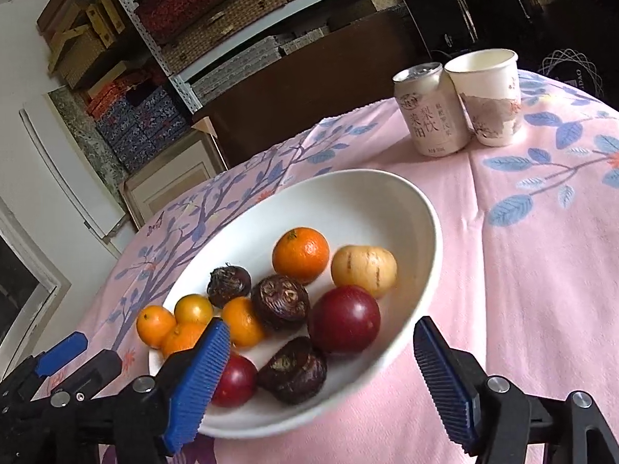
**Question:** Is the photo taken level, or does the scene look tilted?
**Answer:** It looks tilted

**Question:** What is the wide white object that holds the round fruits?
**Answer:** A large bowl

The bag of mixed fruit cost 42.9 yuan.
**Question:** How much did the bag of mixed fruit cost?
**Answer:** The bag of mixed fruit cost 42.9 yuan.

**Question:** Measure the width of the dark fruit @ (281,301) from the image. (Unit: centimetres) Leave out the unit.
**Answer:** 3.9

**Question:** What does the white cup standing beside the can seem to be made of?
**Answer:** It seems to be made of paper.

